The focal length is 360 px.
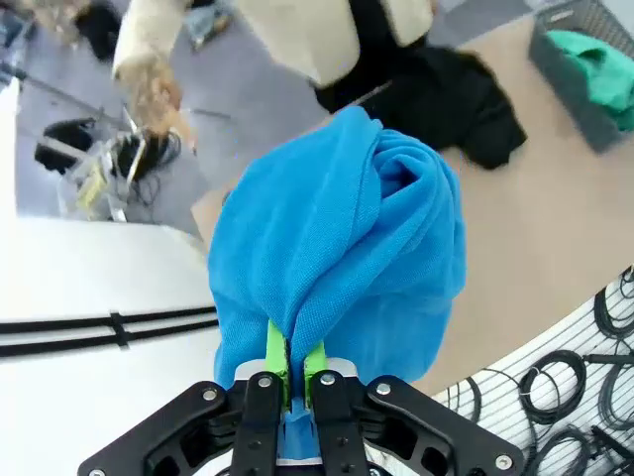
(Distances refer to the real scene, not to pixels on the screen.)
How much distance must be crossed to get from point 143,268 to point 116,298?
0.319 metres

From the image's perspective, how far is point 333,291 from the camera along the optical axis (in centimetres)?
12.1

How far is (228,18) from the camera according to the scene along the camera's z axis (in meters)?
1.938

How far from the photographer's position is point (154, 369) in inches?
31.99

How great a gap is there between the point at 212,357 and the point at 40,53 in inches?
160.45

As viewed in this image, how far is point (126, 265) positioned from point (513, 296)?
1.275 metres

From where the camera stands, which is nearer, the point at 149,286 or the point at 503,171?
the point at 503,171

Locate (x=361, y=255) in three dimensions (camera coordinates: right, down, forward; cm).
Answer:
(1.6, 0.5, 12.5)

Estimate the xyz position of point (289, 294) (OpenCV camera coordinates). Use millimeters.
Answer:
(-9, 19, 122)

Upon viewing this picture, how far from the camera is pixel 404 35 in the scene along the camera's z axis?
745mm

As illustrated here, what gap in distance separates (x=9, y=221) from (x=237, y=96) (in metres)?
1.325

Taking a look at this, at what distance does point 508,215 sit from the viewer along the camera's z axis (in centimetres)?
61.5

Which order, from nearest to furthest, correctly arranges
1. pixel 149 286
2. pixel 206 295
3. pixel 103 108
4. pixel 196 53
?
pixel 149 286, pixel 206 295, pixel 196 53, pixel 103 108

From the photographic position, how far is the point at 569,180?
23.00 inches

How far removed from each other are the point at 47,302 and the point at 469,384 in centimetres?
107.1

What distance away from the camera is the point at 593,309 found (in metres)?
0.661

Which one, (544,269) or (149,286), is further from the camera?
(149,286)

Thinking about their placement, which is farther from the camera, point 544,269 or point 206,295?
point 206,295

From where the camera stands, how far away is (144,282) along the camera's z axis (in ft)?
4.002

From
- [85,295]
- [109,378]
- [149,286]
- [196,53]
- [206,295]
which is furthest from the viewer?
[196,53]

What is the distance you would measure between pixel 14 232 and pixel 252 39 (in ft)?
5.356

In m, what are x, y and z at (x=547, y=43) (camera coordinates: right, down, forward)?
(0.453, -0.384, 0.522)

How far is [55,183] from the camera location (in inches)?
90.55
